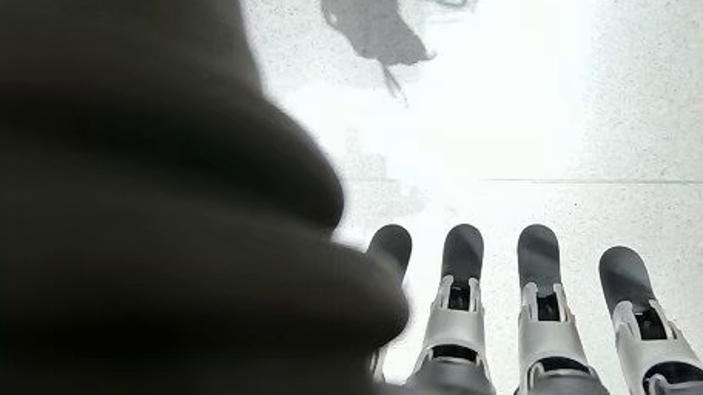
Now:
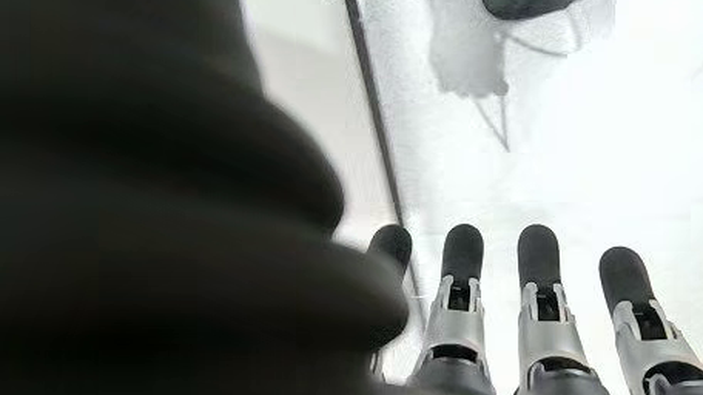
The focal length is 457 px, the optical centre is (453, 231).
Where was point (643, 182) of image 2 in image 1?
[490, 153]
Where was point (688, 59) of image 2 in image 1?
[541, 41]
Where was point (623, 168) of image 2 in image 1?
[474, 137]
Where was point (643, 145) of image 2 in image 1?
[494, 118]
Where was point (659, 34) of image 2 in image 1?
[519, 11]
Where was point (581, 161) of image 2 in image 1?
[436, 124]
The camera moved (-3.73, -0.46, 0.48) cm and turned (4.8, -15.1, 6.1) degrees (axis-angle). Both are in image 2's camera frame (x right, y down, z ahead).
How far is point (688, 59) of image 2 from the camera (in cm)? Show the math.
Same point in image 1: (541, 41)
Lens distortion: small
Without the rotation = (541, 41) rotated by (-4.8, 15.1, -6.1) degrees = (650, 56)
Parallax in x = 650 - 688 = -38 px
Pixels from centre = 650 - 453 = 197 px
Depth = (focal length × move right - pixels from centre × move ahead) / parallax = (457 × (-3.73) - 197 × 0.48) / (-38) = (-1704.61 - 94.56) / (-38) = -1799.17 / (-38) = 47.3 cm
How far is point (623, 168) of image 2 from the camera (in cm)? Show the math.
Same point in image 1: (474, 137)
Lens distortion: small
Without the rotation = (474, 137) rotated by (-4.8, 15.1, -6.1) degrees = (589, 165)
Parallax in x = 589 - 623 = -34 px
Pixels from centre = 589 - 453 = 136 px
Depth = (focal length × move right - pixels from centre × move ahead) / parallax = (457 × (-3.73) - 136 × 0.48) / (-34) = (-1704.61 - 65.28) / (-34) = -1769.89 / (-34) = 52.1 cm
